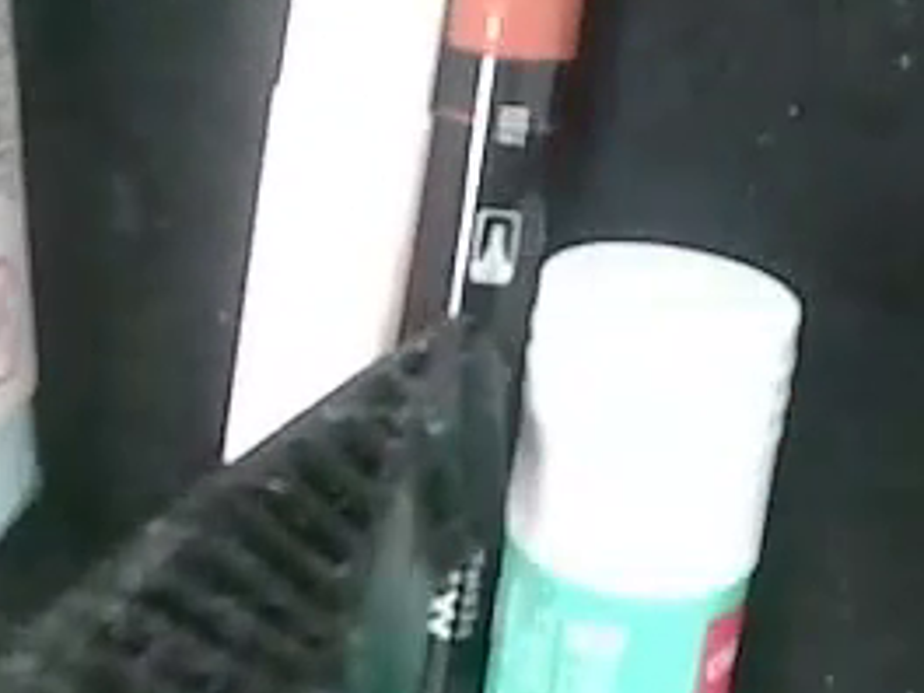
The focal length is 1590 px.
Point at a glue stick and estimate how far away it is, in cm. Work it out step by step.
Location: (663, 344)
Opposite edges: (500, 626), (732, 661)
Size in pixels = √((732 − 500)² + (661 − 626)²) = 235 px
Physical size ≈ 1.8 cm
Distance = focal length × physical size / size in pixels = 1590 × 1.8 / 235 = 12.2 cm
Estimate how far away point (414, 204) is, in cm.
11.9
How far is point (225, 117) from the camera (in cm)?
12.6
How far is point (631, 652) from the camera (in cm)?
11.8
